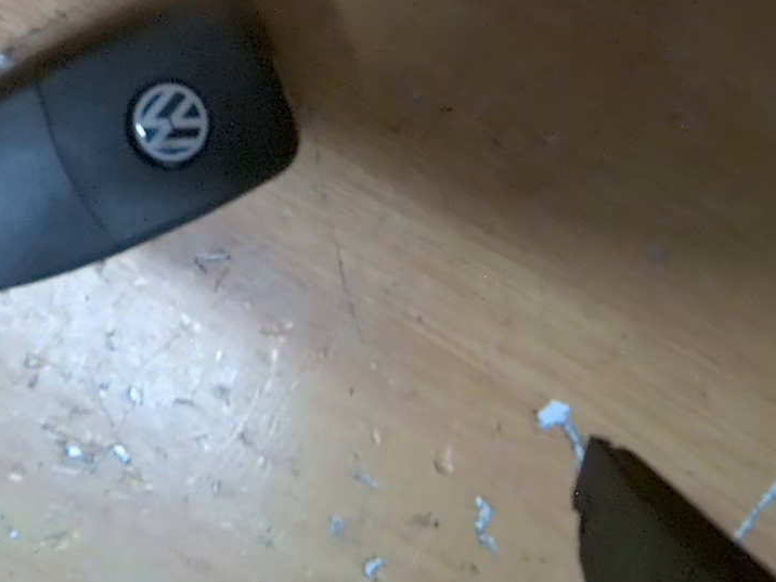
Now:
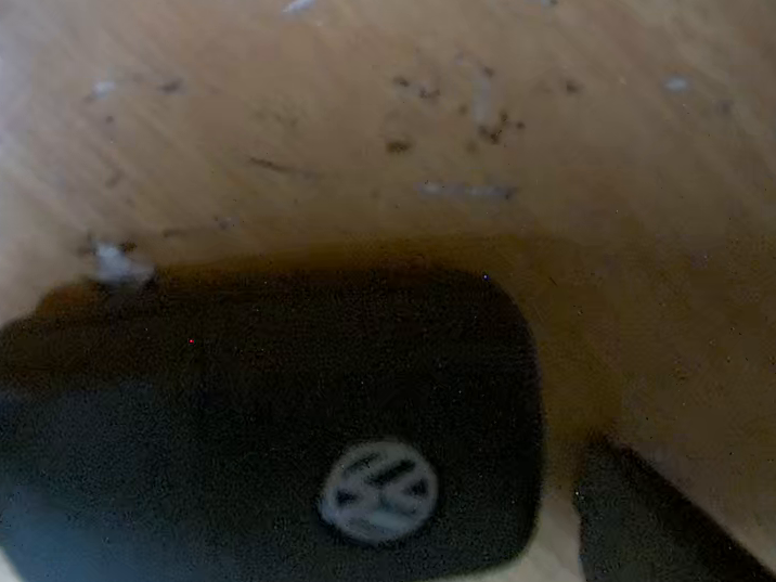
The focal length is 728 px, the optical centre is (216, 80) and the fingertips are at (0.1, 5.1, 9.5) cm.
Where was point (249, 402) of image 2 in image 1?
[71, 87]
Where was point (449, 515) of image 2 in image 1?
[221, 126]
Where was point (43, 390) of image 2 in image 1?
out of view
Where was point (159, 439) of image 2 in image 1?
[26, 132]
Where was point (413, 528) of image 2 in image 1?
[202, 142]
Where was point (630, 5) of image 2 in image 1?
out of view
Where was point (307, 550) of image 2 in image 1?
[141, 182]
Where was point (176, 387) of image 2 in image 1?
[25, 97]
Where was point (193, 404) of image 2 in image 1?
[37, 103]
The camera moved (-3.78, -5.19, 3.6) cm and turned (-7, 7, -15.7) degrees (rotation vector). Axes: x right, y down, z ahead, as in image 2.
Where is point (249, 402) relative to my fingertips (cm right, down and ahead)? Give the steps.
In image 1: (71, 87)
Lens distortion: small
Corrected for the turn = (71, 87) rotated by (7, -7, 15.7) degrees = (-9, -56)
Disparity in y = -56 − 402 = -458 px
Pixels from centre = -56 − 80 = -136 px
Depth = (focal length × move down − pixels from centre × move ahead) / disparity = (728 × (-5.19) − (-136) × 3.6) / (-458) = (-3778.32 − (-489.6)) / (-458) = -3288.72 / (-458) = 7.2 cm
Right of the camera ≈ 0.3 cm
Down from the camera ≈ 3.0 cm
Offset = (right, down, depth) − fingertips = (0.3, 3.0, 7.2) − (0.1, 5.1, 9.5) = (0.2, -2.1, -2.3) cm
Is that point where the fingertips would close? no
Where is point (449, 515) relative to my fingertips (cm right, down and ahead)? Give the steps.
In image 1: (221, 126)
Lens distortion: small
Corrected for the turn = (221, 126) rotated by (7, -7, 15.7) degrees = (132, 25)
Disparity in y = 25 − 515 = -490 px
Pixels from centre = 25 − 80 = -55 px
Depth = (focal length × move down − pixels from centre × move ahead) / disparity = (728 × (-5.19) − (-55) × 3.6) / (-490) = (-3778.32 − (-198)) / (-490) = -3580.32 / (-490) = 7.3 cm
Right of the camera ≈ 2.3 cm
Down from the camera ≈ 4.1 cm
Offset = (right, down, depth) − fingertips = (2.3, 4.1, 7.3) − (0.1, 5.1, 9.5) = (2.2, -1.0, -2.2) cm
Is that point where the fingertips would close? no
